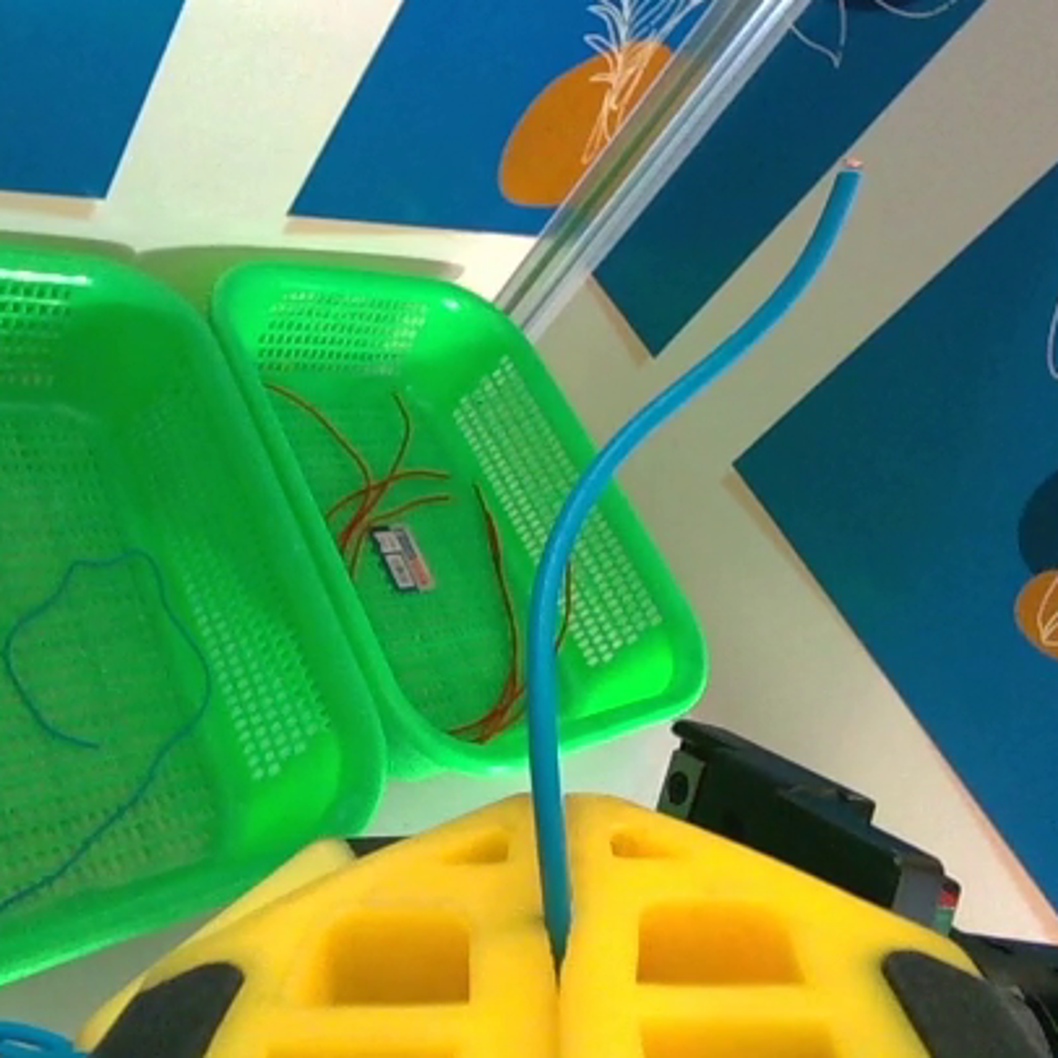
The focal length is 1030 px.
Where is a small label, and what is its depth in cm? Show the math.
Pixel: (402, 558)
Opposite edges: (387, 526), (418, 589)
Size in the image = sqrt((418 - 387)^2 + (589 - 526)^2) = 70 px
True size: about 5.1 cm
Depth = focal length * true size / size in the image = 1030 * 5.1 / 70 = 75.0 cm
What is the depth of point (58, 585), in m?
0.557
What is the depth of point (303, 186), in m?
0.667
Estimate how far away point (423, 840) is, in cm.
8.2
